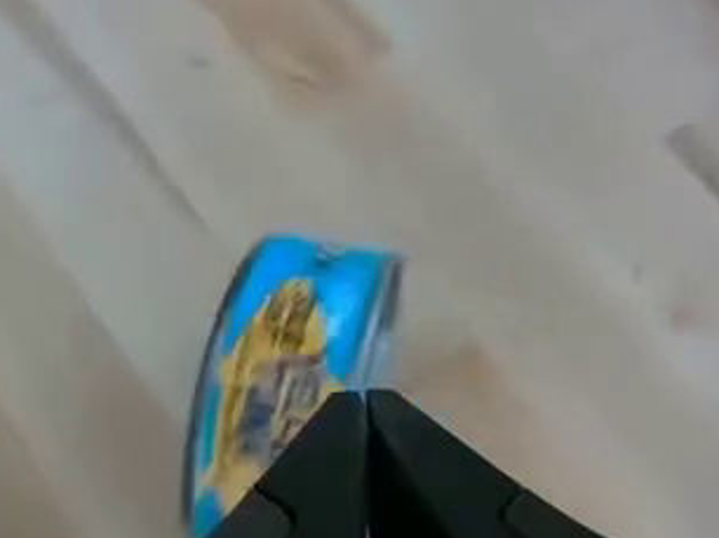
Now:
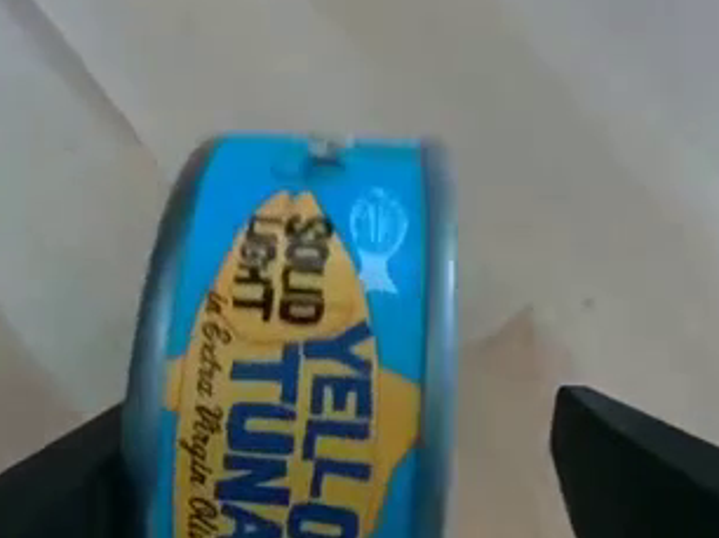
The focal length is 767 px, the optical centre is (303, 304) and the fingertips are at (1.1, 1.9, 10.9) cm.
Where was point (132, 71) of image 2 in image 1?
[201, 176]
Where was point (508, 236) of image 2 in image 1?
[460, 289]
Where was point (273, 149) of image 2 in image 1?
[297, 253]
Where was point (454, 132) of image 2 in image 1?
[421, 220]
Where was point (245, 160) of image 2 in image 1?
[279, 258]
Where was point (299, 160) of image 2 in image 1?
[309, 261]
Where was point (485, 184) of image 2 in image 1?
[444, 254]
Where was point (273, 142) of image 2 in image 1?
[297, 249]
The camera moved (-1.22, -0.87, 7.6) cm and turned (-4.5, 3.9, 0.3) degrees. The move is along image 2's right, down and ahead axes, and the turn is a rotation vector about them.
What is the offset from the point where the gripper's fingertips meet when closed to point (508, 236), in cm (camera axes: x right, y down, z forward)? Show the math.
Same point in image 1: (460, 289)
Lens distortion: small
With the camera's turn undone = (460, 289) rotated by (4.5, -3.9, -0.3) degrees = (407, 228)
Parallax in x = 407 − 508 = -101 px
Pixels from centre = 407 − 303 = 104 px
Depth = (focal length × move right − pixels from centre × move ahead) ÷ parallax = (767 × (-1.22) − 104 × 7.6) ÷ (-101) = (-935.74 − 790.4) ÷ (-101) = -1726.14 ÷ (-101) = 17.1 cm
Right of the camera = (x − centre x) × depth ÷ focal length = (508 − 303) × 17.1 ÷ 767 = 4.6 cm
Down from the camera = (y − centre y) × depth ÷ focal length = (236 − 304) × 17.1 ÷ 767 = -1.5 cm
From the fingertips = (right, down, depth) − fingertips = (4.6, -1.5, 17.1) − (1.1, 1.9, 10.9) = (3.5, -3.4, 6.2) cm
Between the fingers? no
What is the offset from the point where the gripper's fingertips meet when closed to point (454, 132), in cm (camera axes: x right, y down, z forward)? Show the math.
Same point in image 1: (421, 220)
Lens distortion: small
With the camera's turn undone = (421, 220) rotated by (4.5, -3.9, -0.3) degrees = (368, 159)
Parallax in x = 368 − 454 = -86 px
Pixels from centre = 368 − 303 = 65 px
Depth = (focal length × move right − pixels from centre × move ahead) ÷ parallax = (767 × (-1.22) − 65 × 7.6) ÷ (-86) = (-935.74 − 494) ÷ (-86) = -1429.74 ÷ (-86) = 16.6 cm
Right of the camera = (x − centre x) × depth ÷ focal length = (454 − 303) × 16.6 ÷ 767 = 3.3 cm
Down from the camera = (y − centre y) × depth ÷ focal length = (132 − 304) × 16.6 ÷ 767 = -3.7 cm
From the fingertips = (right, down, depth) − fingertips = (3.3, -3.7, 16.6) − (1.1, 1.9, 10.9) = (2.2, -5.6, 5.7) cm
Between the fingers? no
